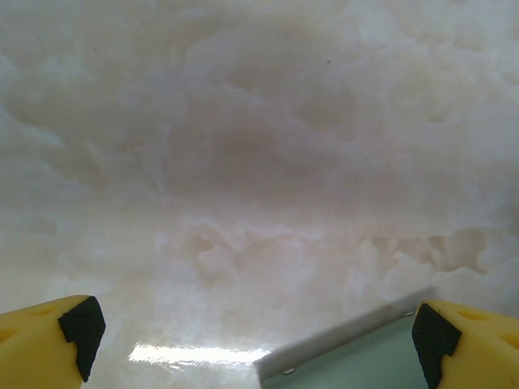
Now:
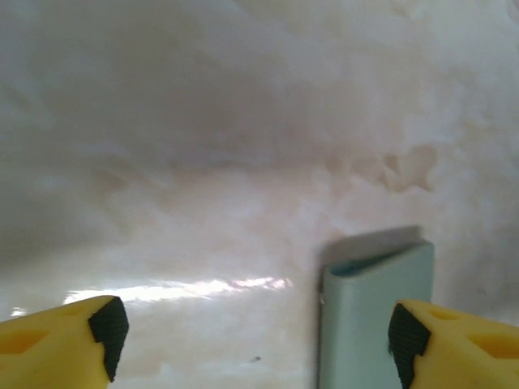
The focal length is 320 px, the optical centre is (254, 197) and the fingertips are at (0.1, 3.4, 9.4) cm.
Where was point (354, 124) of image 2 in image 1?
[398, 209]
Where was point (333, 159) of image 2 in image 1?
[379, 237]
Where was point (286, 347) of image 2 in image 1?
out of view
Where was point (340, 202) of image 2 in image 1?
[387, 276]
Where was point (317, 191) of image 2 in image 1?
[364, 265]
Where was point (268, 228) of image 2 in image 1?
[319, 291]
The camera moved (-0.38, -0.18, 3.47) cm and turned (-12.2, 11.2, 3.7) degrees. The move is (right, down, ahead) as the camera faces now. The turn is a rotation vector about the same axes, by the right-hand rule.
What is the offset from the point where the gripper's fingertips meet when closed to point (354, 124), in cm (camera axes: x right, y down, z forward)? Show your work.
Same point in image 1: (398, 209)
Lens distortion: small
With the camera's turn undone = (398, 209) rotated by (12.2, -11.2, -3.7) degrees = (328, 135)
Shift in x = 328 - 354 = -26 px
Pixels from centre = 328 - 254 = 74 px
Depth = (focal length · move right - pixels from centre · move ahead) / shift = (320 · (-0.38) - 74 · 3.47) / (-26) = (-121.6 - 256.78) / (-26) = -378.38 / (-26) = 14.6 cm
Right of the camera = (x - centre x) · depth / focal length = (354 - 254) · 14.6 / 320 = 4.6 cm
Down from the camera = (y - centre y) · depth / focal length = (124 - 197) · 14.6 / 320 = -3.3 cm
Offset = (right, down, depth) - fingertips = (4.6, -3.3, 14.6) - (0.1, 3.4, 9.4) = (4.5, -6.7, 5.2) cm
If I closed now, would that point be between the fingertips? no
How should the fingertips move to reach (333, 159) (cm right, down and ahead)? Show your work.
Same point in image 1: (379, 237)
Lens distortion: small
With the camera's turn undone = (379, 237) rotated by (12.2, -11.2, -3.7) degrees = (311, 162)
Shift in x = 311 - 333 = -22 px
Pixels from centre = 311 - 254 = 57 px
Depth = (focal length · move right - pixels from centre · move ahead) / shift = (320 · (-0.38) - 57 · 3.47) / (-22) = (-121.6 - 197.79) / (-22) = -319.39 / (-22) = 14.5 cm
Right of the camera = (x - centre x) · depth / focal length = (333 - 254) · 14.5 / 320 = 3.6 cm
Down from the camera = (y - centre y) · depth / focal length = (159 - 197) · 14.5 / 320 = -1.7 cm
Offset = (right, down, depth) - fingertips = (3.6, -1.7, 14.5) - (0.1, 3.4, 9.4) = (3.5, -5.1, 5.1) cm
If I closed now, would that point be between the fingertips? no
